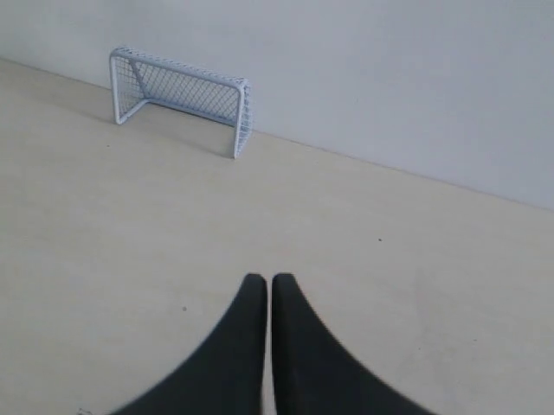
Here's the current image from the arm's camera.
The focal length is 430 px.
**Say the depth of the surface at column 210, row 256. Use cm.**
50 cm or so.

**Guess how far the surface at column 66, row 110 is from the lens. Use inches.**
Estimated at 27 in.

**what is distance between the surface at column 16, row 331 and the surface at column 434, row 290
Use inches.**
~18 in

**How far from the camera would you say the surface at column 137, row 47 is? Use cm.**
67 cm or so.

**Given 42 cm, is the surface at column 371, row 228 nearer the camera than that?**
No

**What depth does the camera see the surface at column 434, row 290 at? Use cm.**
Somewhere near 52 cm.

